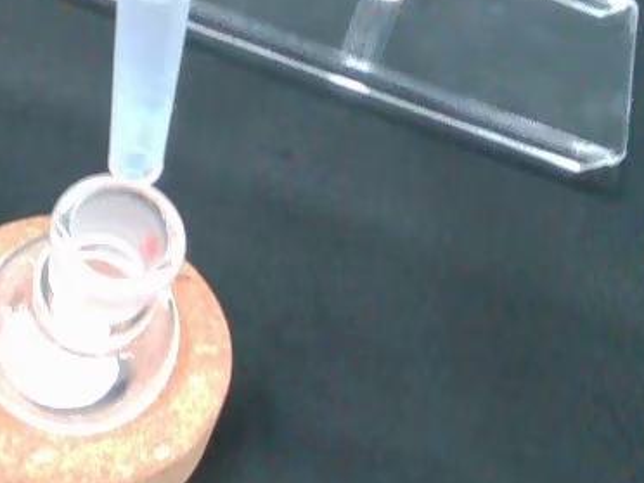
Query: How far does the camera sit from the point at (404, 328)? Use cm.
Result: That's 31.8 cm.
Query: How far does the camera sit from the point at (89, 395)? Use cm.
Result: That's 24.0 cm.
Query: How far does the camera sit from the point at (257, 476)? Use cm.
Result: That's 27.5 cm.
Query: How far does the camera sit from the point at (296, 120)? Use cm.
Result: That's 36.0 cm.
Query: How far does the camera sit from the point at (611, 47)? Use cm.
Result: That's 42.8 cm.
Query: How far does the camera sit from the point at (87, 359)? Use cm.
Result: That's 23.9 cm.
